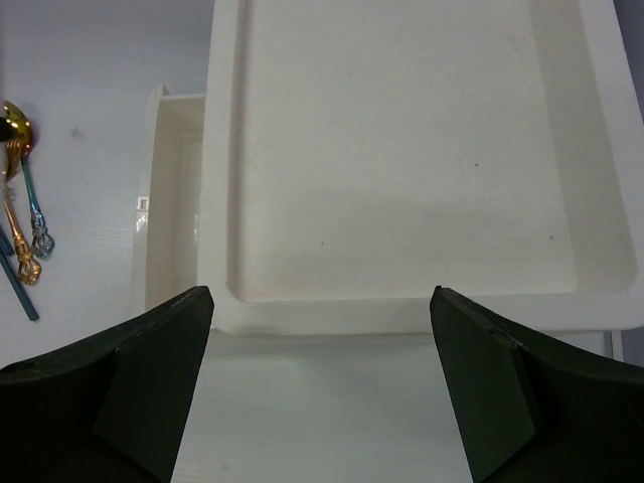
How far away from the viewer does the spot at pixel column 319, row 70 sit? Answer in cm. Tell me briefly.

Approximately 21.7 cm.

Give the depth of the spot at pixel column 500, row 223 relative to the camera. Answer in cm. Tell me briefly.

I'd say 19.1 cm.

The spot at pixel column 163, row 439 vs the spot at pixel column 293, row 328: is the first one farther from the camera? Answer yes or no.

No.

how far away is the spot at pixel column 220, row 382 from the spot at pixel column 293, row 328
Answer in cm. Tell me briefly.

Roughly 27.6 cm in a straight line.

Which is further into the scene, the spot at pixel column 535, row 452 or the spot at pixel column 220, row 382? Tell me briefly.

Farther: the spot at pixel column 220, row 382

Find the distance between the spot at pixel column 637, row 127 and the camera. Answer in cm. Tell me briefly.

I'd say 16.6 cm.

